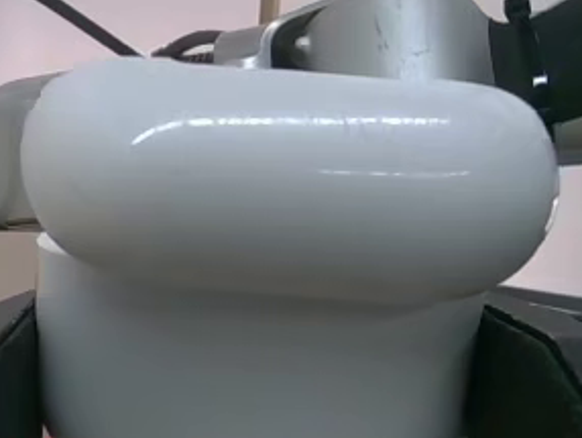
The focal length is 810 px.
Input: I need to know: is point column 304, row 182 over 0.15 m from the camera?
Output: Nope
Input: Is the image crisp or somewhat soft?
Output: Somewhat soft
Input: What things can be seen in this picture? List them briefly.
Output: Glossy white rounded object, dark gripper fingers, silver-grey robot arm parts, cables
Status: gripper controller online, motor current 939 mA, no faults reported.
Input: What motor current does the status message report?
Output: The reported motor current is 939 mA.
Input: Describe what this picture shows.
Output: A glossy white object with a wide, rounded top edge fills most of the view between two dark gripper fingers, with silver-grey robot arm parts behind it.
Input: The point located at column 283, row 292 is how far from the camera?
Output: Roughly 0.082 m
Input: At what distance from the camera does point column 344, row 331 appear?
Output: Roughly 0.088 m
